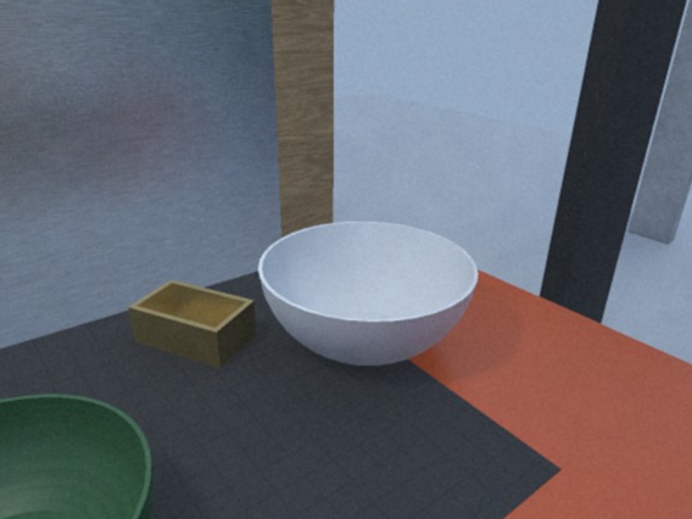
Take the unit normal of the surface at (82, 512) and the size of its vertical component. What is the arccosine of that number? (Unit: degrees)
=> 31
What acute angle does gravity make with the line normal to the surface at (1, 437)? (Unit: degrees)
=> 71
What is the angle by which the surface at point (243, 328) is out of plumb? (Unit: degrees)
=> 0
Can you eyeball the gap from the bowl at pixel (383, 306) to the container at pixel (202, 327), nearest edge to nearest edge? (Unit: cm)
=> 1.8
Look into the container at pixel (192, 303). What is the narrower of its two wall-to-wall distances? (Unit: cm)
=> 4.7
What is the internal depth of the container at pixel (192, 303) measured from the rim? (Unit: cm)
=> 3.3
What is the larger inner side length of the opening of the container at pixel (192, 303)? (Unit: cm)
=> 8.4
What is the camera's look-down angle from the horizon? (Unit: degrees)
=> 26
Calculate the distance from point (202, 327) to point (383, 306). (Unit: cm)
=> 18.3
